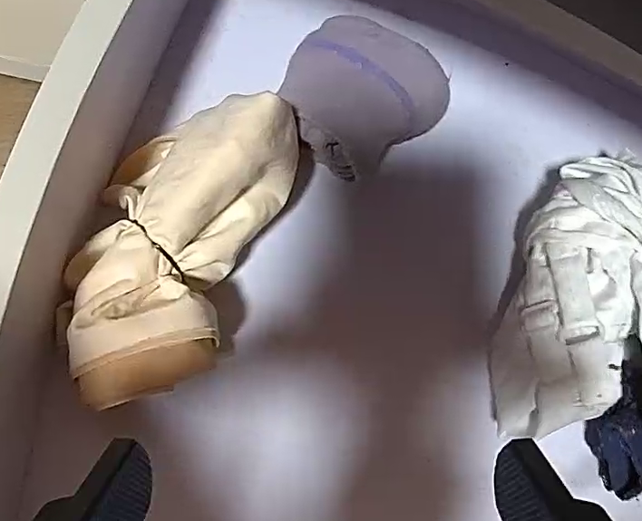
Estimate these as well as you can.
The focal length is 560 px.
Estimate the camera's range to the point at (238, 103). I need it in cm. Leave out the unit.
19.4
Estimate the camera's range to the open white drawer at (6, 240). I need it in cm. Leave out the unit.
15.7
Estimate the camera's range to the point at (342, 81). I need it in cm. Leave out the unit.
22.7
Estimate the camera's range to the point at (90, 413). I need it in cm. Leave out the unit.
20.6
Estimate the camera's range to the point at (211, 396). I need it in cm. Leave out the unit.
21.7
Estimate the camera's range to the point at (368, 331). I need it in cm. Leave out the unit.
23.8
